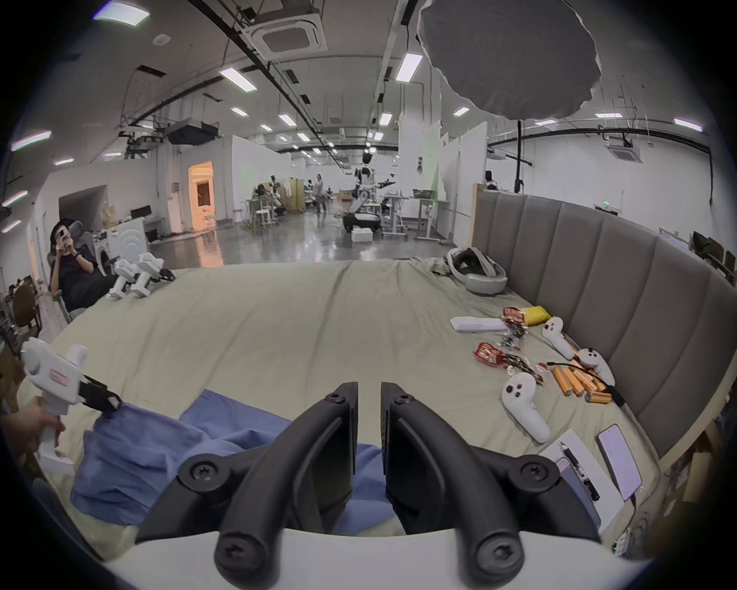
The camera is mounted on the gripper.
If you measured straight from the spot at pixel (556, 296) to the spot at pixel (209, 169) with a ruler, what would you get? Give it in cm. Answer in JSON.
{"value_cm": 836.1}
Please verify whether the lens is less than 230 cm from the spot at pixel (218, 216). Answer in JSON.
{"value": false}
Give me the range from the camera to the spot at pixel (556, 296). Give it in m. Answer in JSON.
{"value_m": 0.476}
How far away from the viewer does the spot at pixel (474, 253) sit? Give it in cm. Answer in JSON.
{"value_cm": 76.0}
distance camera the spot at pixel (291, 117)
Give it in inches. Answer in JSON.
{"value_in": 211.3}
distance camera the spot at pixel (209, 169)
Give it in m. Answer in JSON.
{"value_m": 5.063}
